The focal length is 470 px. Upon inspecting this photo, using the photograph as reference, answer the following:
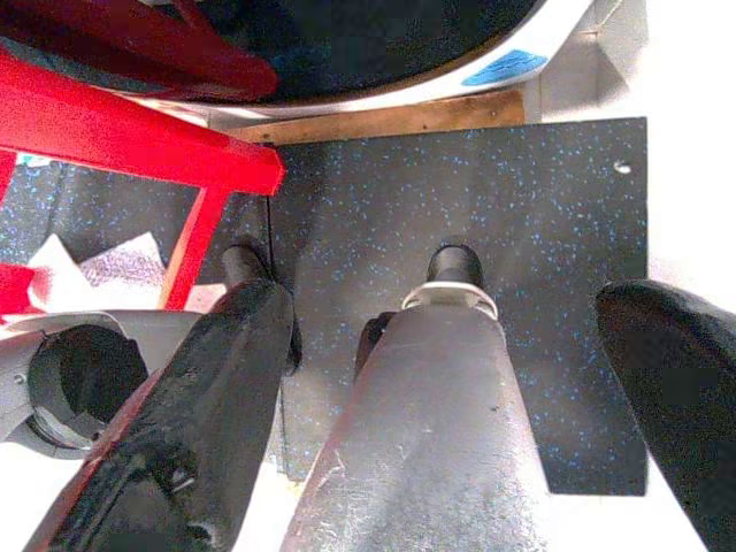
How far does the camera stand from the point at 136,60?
1.349ft

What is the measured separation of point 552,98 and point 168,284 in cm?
60.5

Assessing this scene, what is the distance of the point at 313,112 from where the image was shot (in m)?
0.633

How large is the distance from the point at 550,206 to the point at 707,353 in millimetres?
540

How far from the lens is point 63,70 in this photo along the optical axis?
1.346ft

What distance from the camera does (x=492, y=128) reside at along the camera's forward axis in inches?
22.54

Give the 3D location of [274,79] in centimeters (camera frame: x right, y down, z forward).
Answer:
(-11.3, -22.3, 53.7)

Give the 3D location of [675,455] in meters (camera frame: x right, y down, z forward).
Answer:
(0.051, 0.031, 0.077)

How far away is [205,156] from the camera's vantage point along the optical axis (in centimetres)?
48.3

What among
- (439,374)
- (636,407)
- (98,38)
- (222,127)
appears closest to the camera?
(636,407)

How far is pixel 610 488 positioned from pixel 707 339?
2.130 feet

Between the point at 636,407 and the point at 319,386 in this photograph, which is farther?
the point at 319,386

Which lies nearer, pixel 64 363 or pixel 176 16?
pixel 64 363

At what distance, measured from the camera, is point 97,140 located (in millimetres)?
371

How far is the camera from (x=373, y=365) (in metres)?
0.168

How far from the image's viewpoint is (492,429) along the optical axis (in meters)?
0.127

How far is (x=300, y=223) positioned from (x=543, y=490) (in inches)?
21.41

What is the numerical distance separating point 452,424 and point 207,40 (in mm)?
460

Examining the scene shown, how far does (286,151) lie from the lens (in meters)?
0.625

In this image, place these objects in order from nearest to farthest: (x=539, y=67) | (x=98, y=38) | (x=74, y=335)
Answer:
(x=74, y=335) → (x=98, y=38) → (x=539, y=67)

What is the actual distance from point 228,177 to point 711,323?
0.516m

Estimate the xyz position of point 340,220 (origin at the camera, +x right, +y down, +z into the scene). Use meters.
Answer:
(-0.040, -0.067, 0.617)
